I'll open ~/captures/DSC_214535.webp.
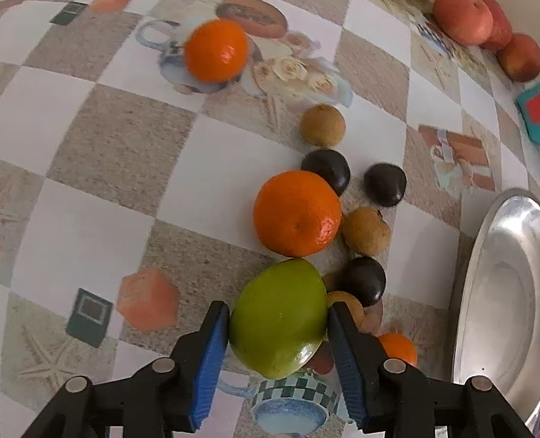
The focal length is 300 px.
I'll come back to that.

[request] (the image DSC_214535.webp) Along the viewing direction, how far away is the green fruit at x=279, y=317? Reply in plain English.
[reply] The distance between the lens and the green fruit at x=279, y=317 is 11.1cm.
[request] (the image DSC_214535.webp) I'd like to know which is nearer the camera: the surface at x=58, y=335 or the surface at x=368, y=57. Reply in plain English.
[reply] Checking the surface at x=58, y=335 against the surface at x=368, y=57, the one with less depth is the surface at x=58, y=335.
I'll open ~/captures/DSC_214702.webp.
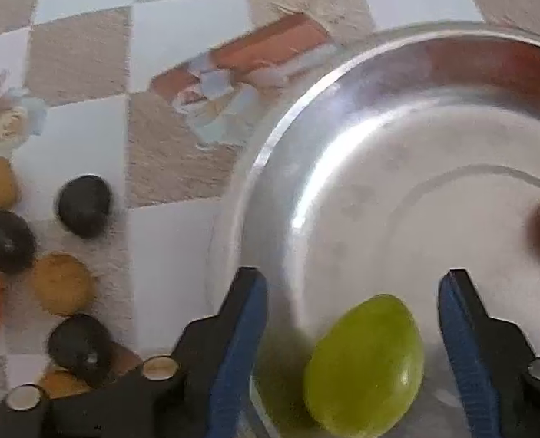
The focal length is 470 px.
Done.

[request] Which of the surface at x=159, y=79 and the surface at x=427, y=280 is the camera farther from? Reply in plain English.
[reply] As for the surface at x=159, y=79 and the surface at x=427, y=280, the farther away is the surface at x=159, y=79.
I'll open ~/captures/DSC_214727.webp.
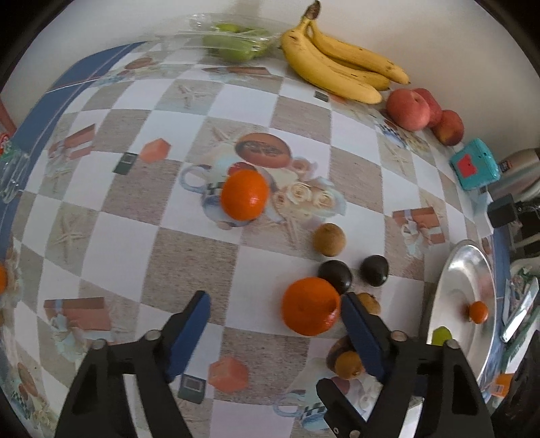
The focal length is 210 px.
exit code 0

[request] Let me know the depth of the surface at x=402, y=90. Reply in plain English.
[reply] The depth of the surface at x=402, y=90 is 21.0cm.
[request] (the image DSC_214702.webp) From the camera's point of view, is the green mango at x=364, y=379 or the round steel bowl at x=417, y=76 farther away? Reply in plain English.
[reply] Of the round steel bowl at x=417, y=76 and the green mango at x=364, y=379, the more remote from the camera is the round steel bowl.
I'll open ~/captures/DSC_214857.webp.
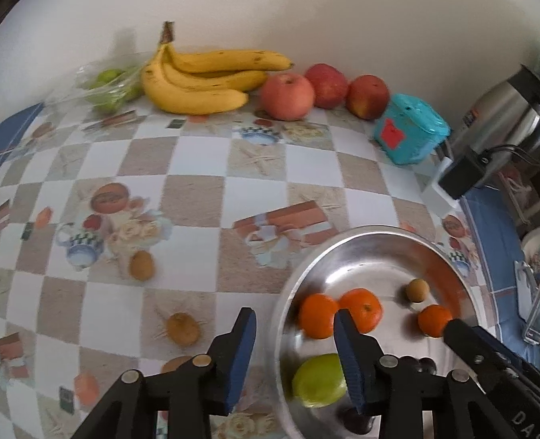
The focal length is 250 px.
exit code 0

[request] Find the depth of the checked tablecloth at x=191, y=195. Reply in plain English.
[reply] By my estimate, the checked tablecloth at x=191, y=195 is 24.4cm from the camera.
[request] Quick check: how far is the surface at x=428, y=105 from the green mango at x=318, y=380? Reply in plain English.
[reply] distance from the surface at x=428, y=105 to the green mango at x=318, y=380 is roughly 37.0cm
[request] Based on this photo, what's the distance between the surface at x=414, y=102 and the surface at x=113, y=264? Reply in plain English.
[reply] The distance from the surface at x=414, y=102 to the surface at x=113, y=264 is 40.7cm.
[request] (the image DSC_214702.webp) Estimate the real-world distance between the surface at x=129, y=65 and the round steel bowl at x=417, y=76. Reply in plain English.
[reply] Going straight from the surface at x=129, y=65 to the round steel bowl at x=417, y=76 covers 14.6cm.
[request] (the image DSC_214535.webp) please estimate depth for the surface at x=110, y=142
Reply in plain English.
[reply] The z-distance from the camera to the surface at x=110, y=142 is 13.7cm.
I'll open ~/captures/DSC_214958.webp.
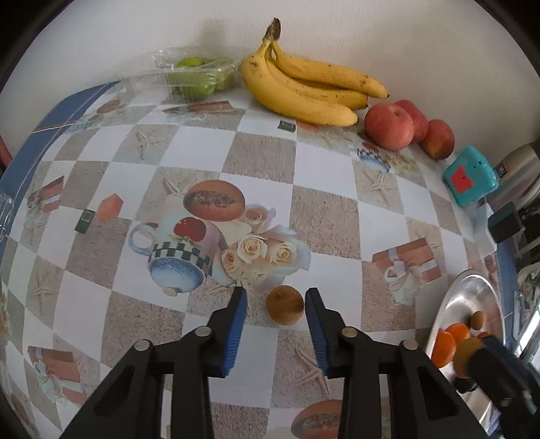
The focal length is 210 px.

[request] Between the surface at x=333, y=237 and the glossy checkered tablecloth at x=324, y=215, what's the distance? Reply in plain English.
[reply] Taking depth into account, the surface at x=333, y=237 and the glossy checkered tablecloth at x=324, y=215 are 2.1cm apart.
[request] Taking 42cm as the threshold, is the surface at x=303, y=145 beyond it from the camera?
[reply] nope
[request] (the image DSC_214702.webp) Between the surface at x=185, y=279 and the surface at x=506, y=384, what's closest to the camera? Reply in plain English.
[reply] Of the two, the surface at x=185, y=279 and the surface at x=506, y=384, the one nearest the camera is the surface at x=506, y=384.
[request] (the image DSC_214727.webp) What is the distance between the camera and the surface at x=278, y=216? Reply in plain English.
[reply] The camera is separated from the surface at x=278, y=216 by 16.7cm.
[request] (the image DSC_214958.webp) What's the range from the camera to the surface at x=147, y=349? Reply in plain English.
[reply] The surface at x=147, y=349 has a depth from the camera of 6.2cm.
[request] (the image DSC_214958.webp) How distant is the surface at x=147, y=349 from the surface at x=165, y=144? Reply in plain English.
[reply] The surface at x=147, y=349 lies at a distance from the surface at x=165, y=144 of about 19.8cm.
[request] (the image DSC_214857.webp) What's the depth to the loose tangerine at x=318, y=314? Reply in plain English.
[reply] The distance from the camera to the loose tangerine at x=318, y=314 comes out to 17.0cm.
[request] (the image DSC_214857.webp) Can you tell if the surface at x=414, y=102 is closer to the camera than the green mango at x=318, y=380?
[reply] nope
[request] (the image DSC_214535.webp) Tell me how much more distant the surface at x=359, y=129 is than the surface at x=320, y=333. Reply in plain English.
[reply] The difference in camera distance, the surface at x=359, y=129 minus the surface at x=320, y=333, is 6.5cm.
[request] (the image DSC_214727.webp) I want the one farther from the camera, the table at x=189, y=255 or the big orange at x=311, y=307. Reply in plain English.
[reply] Looking at the table at x=189, y=255 and the big orange at x=311, y=307, the one further back is the table.
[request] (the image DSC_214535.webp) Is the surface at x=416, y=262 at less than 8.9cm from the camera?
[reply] nope
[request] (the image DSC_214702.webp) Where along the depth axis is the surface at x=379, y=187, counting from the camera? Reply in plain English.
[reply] The distance from the camera to the surface at x=379, y=187 comes out to 20.2cm.
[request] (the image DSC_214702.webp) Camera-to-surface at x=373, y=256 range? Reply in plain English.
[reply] The distance between the lens and the surface at x=373, y=256 is 19.3cm.
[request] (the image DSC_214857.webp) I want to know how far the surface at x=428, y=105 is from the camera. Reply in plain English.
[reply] The distance from the camera to the surface at x=428, y=105 comes out to 27.9cm.
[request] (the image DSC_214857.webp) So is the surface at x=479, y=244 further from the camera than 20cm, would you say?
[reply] yep
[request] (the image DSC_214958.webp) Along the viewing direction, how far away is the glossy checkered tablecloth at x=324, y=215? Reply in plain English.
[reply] The distance from the camera to the glossy checkered tablecloth at x=324, y=215 comes out to 17.8cm.
